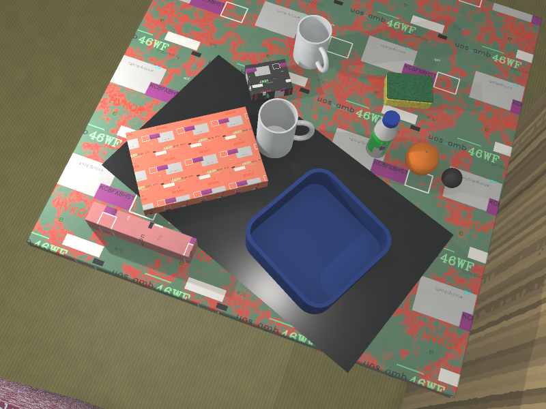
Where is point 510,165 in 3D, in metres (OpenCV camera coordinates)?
(0.648, -0.105, 1.702)

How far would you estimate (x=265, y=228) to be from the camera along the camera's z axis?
117.7 cm

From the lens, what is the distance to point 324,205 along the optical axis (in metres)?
1.201

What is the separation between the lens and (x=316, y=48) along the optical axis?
1242mm

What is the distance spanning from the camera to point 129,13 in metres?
2.412

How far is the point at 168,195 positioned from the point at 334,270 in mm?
336

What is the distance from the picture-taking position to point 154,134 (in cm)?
119.9

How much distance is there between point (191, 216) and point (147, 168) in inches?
4.85

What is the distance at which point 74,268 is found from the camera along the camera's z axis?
2048mm

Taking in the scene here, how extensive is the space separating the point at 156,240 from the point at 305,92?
0.441 meters

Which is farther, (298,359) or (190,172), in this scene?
(298,359)

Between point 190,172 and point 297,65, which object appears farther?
point 297,65

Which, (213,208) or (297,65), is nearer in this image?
(213,208)

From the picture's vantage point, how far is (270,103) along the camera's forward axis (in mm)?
1163

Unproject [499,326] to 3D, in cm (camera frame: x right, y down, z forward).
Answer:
(49.7, 26.9, 137.3)

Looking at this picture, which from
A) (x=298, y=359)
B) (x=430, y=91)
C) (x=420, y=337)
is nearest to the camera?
(x=420, y=337)

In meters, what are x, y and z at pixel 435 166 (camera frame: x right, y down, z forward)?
(0.314, -0.073, 1.205)

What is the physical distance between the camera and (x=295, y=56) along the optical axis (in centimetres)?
129.8

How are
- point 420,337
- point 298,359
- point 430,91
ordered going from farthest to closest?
point 298,359
point 430,91
point 420,337

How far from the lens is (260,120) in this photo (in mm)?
1138

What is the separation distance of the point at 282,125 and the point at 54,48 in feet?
4.718

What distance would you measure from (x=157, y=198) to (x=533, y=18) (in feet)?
3.035

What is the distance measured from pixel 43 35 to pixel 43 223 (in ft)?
4.722
